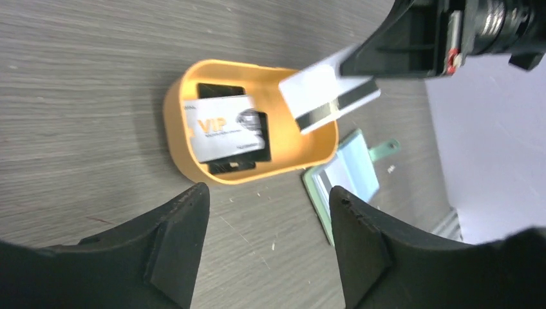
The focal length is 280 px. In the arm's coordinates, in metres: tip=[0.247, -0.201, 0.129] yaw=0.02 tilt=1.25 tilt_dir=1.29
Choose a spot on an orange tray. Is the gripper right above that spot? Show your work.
Orange tray: pixel (300, 151)
Spot straight below the gripper: (177, 203)
Gap right in the image ≈ 0.144 m
Gap up in the image ≈ 0.071 m
Image right, in the arm's axes = (cos(yaw), sin(yaw)) = (cos(0.02), sin(0.02)) = (1.000, 0.020)
Image up, in the arm's axes = (-sin(yaw), cos(yaw)) = (-0.020, 1.000)
Move = gap right · image right + gap up · image up = 0.144 · (1.000, 0.020) + 0.071 · (-0.020, 1.000) = (0.143, 0.074) m
Target = tip + move = (0.247, -0.201) + (0.143, 0.074) = (0.390, -0.127) m
Distance to move = √(0.143² + 0.074²) = 0.161 m
Lined up (within 0.02 m)? 0.161 ≥ 0.02, so no
